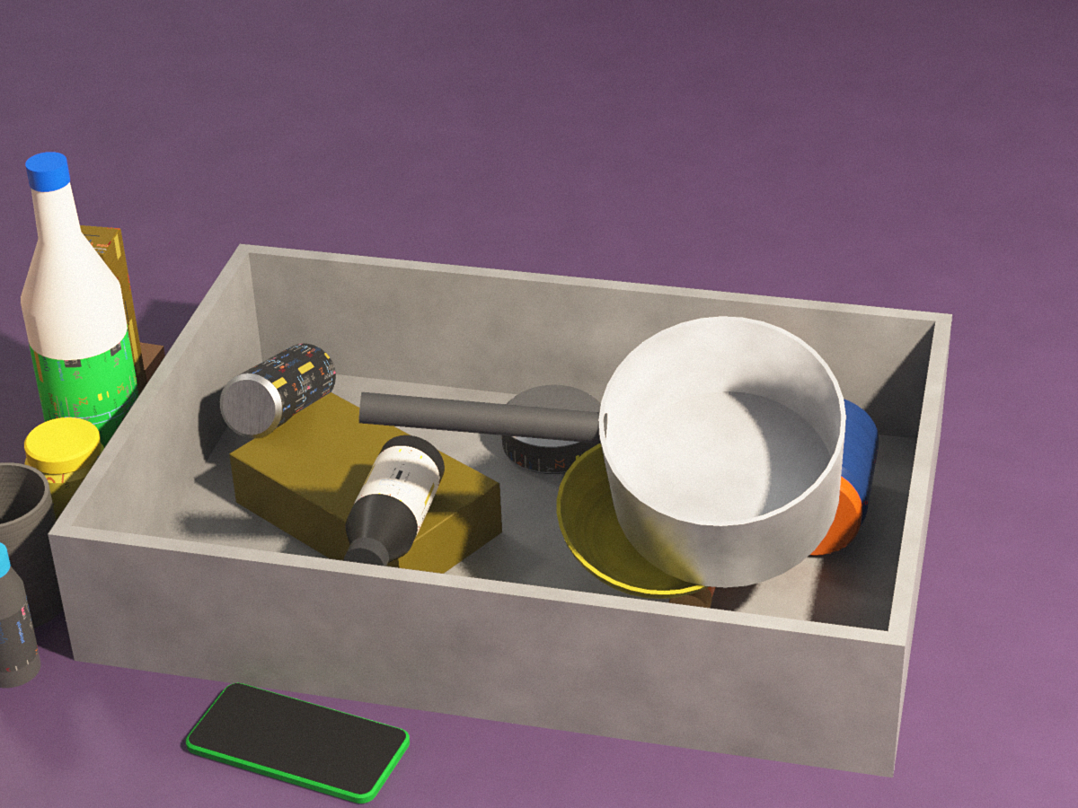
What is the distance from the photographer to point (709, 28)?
2.414m

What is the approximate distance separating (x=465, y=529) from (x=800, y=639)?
0.334 m

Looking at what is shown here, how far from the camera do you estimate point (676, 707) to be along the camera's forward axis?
4.825ft

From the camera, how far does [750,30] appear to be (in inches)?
94.68

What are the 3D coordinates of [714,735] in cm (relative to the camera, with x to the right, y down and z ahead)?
(12.1, 22.9, 147.8)

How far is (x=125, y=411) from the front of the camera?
1.688m

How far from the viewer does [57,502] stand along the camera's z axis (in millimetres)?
1633

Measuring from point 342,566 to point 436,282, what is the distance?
1.261 ft

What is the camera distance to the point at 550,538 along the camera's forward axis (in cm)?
167.8

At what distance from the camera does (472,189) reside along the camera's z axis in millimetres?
2133

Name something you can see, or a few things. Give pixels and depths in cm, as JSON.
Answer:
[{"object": "can", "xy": [277, 390], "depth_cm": 170.0}, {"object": "box", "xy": [331, 475], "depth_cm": 167.0}]

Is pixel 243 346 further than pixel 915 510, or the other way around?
pixel 243 346

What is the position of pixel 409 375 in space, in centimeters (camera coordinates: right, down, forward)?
(-11.2, -2.4, 185.4)

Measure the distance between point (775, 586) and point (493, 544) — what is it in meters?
0.222

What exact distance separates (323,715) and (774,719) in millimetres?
318

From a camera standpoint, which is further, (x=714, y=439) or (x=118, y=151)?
(x=118, y=151)

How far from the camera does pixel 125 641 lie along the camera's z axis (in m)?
1.559

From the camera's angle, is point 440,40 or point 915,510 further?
point 440,40
